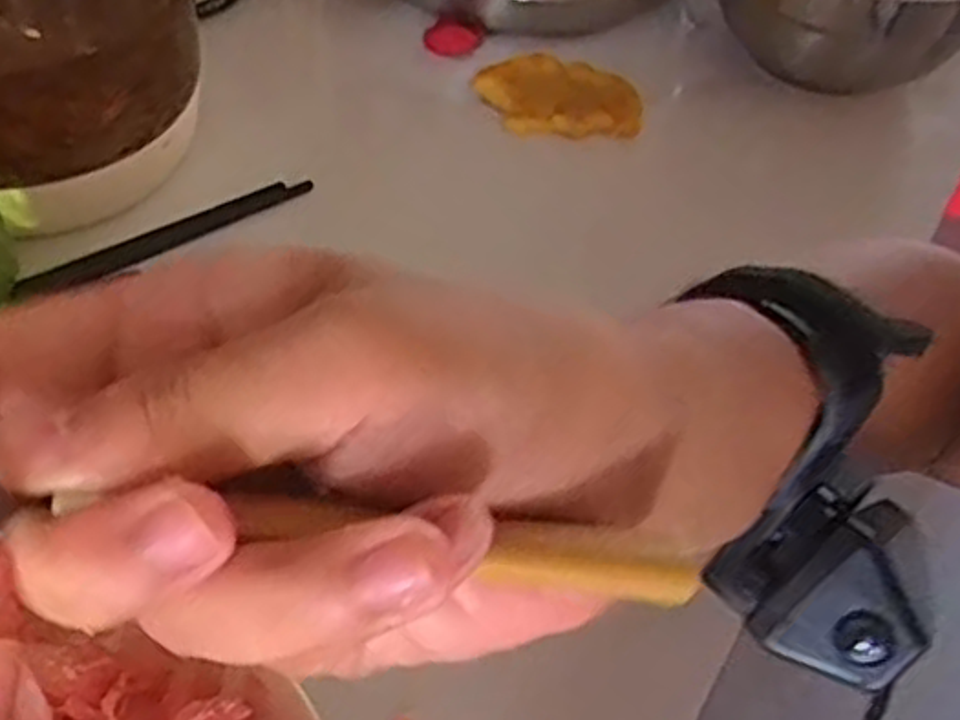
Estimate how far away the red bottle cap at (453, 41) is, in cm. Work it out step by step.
Edge pixels: (422, 39), (484, 39)
True size ≈ 3.0 cm
Apparent size = 484 - 422 = 62 px
Focal length ≈ 1090 px
Distance from the camera = focal length * true size / apparent size = 1090 * 3.0 / 62 = 52.7 cm
